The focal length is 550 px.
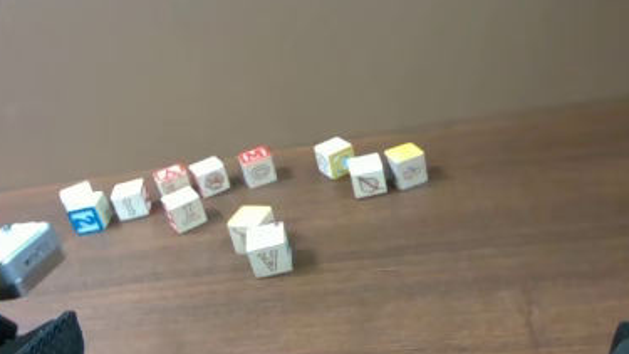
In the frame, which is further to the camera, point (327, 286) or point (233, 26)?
point (233, 26)

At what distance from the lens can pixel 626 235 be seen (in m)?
0.384

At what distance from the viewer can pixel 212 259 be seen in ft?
1.562

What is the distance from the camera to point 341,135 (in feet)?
2.104

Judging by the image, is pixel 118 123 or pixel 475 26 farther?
pixel 118 123

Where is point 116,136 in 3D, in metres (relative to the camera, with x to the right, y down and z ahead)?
(-0.240, -0.050, 0.674)

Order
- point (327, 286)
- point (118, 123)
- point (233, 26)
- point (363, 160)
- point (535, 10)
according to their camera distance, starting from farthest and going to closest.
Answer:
point (118, 123), point (233, 26), point (535, 10), point (363, 160), point (327, 286)

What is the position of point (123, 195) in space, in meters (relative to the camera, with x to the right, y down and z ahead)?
(-0.193, 0.018, 0.565)

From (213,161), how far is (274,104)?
102 millimetres

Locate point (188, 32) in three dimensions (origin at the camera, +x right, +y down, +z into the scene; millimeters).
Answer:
(-138, -160, 600)

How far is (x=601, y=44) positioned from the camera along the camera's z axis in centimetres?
55.6

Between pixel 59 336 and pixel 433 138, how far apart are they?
532 mm

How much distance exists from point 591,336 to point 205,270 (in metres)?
0.293

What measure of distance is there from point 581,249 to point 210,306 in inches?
10.86

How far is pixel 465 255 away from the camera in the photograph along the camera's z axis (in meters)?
0.406

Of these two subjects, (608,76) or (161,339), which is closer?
(161,339)

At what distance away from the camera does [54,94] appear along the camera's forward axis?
2.148ft

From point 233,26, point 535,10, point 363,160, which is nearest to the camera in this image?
point 363,160

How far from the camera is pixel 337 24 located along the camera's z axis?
22.73 inches

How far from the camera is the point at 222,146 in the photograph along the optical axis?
2.184ft

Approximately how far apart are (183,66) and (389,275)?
357mm

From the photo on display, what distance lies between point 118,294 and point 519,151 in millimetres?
386

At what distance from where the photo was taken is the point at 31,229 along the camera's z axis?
308 mm
